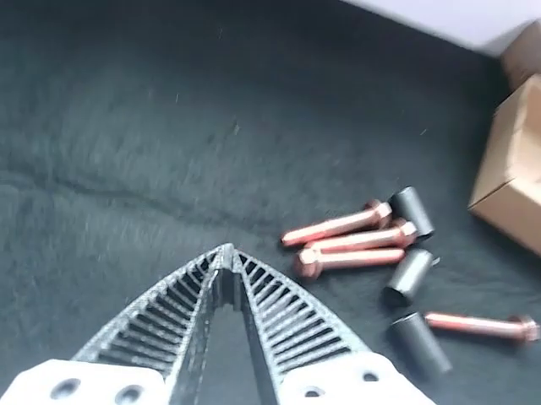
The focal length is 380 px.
1. Give me the range from the camera to the bolts at pixel (347, 240). (in inches) Format: JSON
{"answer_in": 9}
2. How far does the spot at (66, 373) lie from the point of view of this shot (inches)? Format: JSON
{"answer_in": 3}
3. Depth order question: does the spot at (448, 378) come after the spot at (495, 113) going away from the camera? Format: JSON
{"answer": false}
4. Camera-to-spot at (116, 308) range (inches)? Format: JSON
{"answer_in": 7}
5. Quick one: depth of the spot at (391, 283) (inches)? Format: JSON
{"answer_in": 8}
